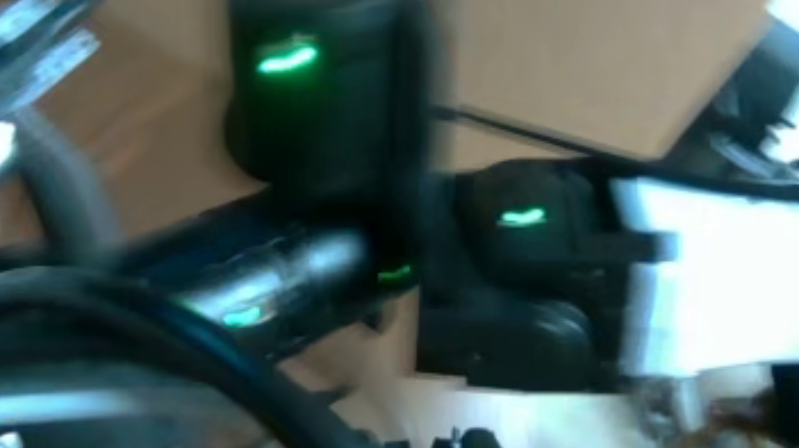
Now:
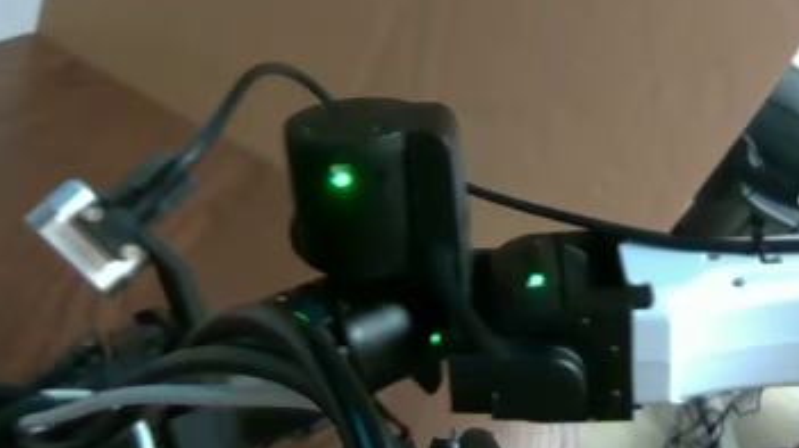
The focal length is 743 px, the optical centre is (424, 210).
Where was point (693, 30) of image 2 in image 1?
out of view
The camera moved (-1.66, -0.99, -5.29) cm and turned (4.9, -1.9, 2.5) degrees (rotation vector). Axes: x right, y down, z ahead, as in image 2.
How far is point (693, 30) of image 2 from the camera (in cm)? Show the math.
Match in image 1: out of view, so can't triangulate
Depth ≈ 79.2 cm
